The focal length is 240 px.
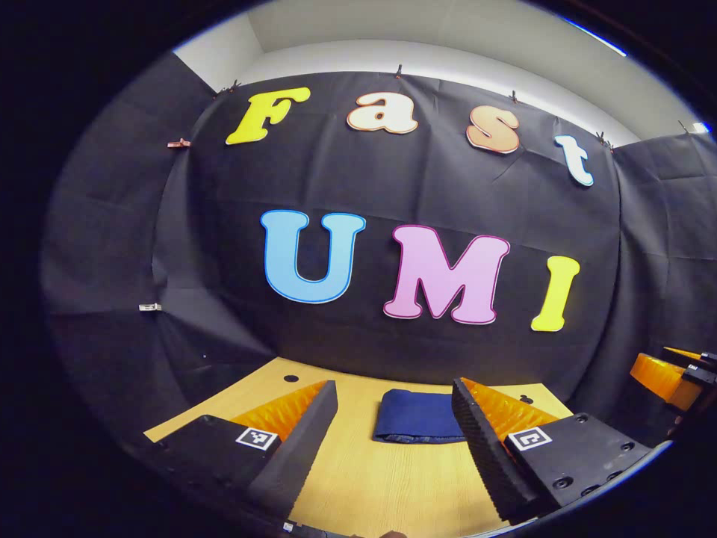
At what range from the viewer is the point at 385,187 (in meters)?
0.627

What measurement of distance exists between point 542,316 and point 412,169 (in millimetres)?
683

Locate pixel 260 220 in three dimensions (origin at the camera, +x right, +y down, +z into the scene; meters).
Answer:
(-0.320, -0.176, 0.711)

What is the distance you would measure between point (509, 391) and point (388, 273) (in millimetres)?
696

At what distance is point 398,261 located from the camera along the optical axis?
66.9cm

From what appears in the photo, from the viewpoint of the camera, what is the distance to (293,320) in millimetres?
785

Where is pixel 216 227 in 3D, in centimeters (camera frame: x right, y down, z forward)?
(-51.9, -16.9, 74.9)

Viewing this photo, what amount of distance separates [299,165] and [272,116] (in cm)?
26.9

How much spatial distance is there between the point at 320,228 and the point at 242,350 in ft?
2.081

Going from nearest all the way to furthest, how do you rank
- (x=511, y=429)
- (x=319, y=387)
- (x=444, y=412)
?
(x=511, y=429)
(x=319, y=387)
(x=444, y=412)

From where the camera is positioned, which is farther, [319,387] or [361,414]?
[361,414]

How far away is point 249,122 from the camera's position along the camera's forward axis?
2.096 ft

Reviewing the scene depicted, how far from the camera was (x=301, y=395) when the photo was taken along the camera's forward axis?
0.115 meters

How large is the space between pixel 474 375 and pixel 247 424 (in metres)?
0.865

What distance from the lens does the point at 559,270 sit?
575 millimetres

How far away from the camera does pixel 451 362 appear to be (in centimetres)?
72.0

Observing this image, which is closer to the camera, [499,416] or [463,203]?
[499,416]

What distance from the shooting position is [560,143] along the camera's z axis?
0.484m

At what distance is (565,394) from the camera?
0.598 metres

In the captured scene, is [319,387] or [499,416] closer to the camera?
[499,416]

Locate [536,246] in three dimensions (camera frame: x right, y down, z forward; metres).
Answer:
(0.540, -0.084, 0.581)

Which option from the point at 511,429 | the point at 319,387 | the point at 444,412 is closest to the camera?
the point at 511,429

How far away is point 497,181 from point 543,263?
32.7cm
